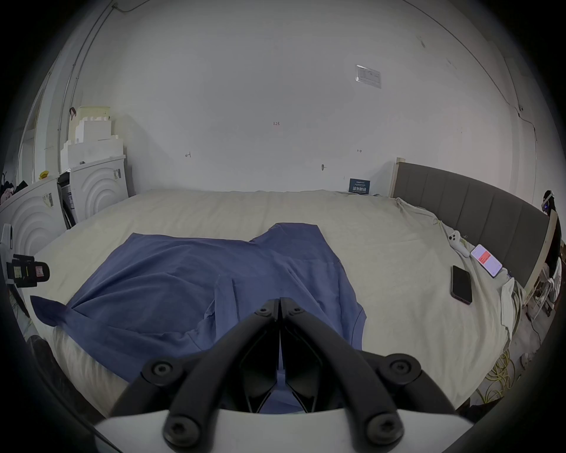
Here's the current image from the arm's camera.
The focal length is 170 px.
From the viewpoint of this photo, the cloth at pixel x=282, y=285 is 12.1 in away.
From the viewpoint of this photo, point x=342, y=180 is 45.1 in away.
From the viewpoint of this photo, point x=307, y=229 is 19.7 in away.
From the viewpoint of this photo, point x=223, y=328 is 8.4 in away.
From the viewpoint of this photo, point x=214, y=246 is 16.0 in away.
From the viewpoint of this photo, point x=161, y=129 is 35.9 in away.
